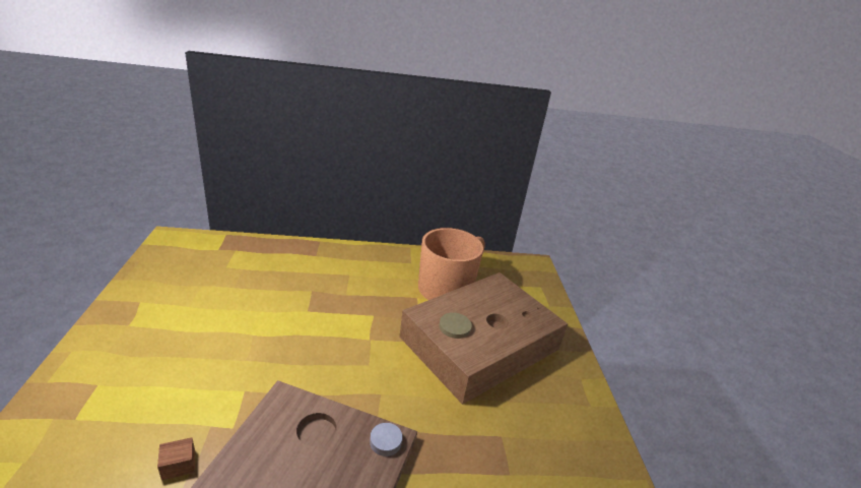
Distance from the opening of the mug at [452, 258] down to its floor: 84 millimeters
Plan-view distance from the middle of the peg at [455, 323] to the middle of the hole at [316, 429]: 213 millimeters
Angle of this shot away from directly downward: 58 degrees
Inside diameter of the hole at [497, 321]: 32 millimeters
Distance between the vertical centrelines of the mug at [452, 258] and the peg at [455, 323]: 150 millimeters
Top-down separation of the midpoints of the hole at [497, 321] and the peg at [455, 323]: 64 millimeters
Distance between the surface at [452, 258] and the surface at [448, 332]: 213 millimeters
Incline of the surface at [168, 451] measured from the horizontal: 0 degrees
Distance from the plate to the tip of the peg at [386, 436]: 10 millimeters
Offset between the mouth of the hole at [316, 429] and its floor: 11 millimeters
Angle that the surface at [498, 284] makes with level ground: 0 degrees
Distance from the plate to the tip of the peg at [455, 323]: 7 millimeters
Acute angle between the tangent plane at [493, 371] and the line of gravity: 0 degrees
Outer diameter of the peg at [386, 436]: 35 millimeters
